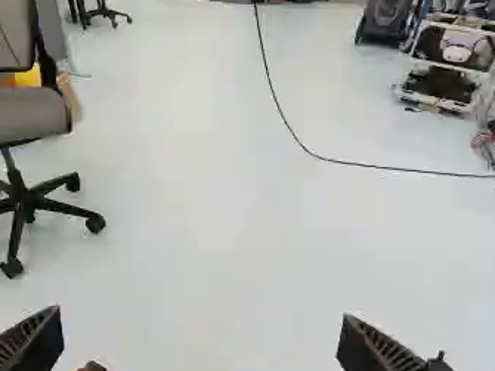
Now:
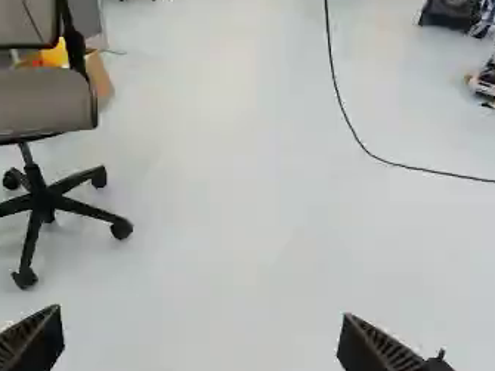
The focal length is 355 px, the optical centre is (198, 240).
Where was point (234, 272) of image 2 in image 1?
[195, 253]
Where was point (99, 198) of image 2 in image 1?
[75, 200]
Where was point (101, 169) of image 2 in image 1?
[75, 175]
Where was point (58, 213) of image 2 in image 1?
[38, 213]
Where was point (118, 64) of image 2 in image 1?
[84, 85]
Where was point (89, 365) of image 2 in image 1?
[74, 333]
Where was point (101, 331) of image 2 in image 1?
[82, 306]
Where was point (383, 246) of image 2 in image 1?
[320, 225]
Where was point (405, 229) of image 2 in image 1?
[339, 212]
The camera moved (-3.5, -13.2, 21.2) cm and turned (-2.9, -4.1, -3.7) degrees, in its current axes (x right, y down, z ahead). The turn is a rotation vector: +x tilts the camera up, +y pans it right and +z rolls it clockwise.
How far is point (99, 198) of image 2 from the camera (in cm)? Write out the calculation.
In image 1: (75, 200)
Lens distortion: small
Corrected for the turn = (75, 200) rotated by (2.9, 4.1, 3.7) degrees = (105, 176)
Disparity in y = 176 - 198 = -22 px
Pixels from centre = 176 - 240 = -64 px
Depth = (focal length * move down - pixels from centre * move ahead) / disparity = (355 * (-13.2) - (-64) * 21.2) / (-22) = (-4686 - (-1356.8)) / (-22) = -3329.2 / (-22) = 151.3 cm
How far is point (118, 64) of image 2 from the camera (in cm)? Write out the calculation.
In image 1: (84, 85)
Lens distortion: small
Corrected for the turn = (84, 85) rotated by (2.9, 4.1, 3.7) degrees = (120, 60)
Disparity in y = 60 - 64 = -4 px, too small to triangulate
Estimated depth: about 275.6 cm
